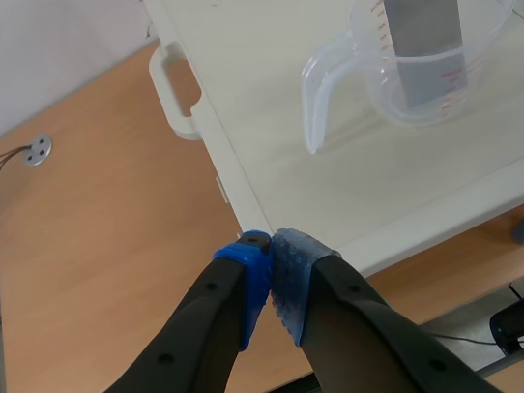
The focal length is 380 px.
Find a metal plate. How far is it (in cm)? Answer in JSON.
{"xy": [42, 144], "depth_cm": 77.0}
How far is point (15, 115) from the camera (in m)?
0.80
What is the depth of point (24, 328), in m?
0.62
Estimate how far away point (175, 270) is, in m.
0.57
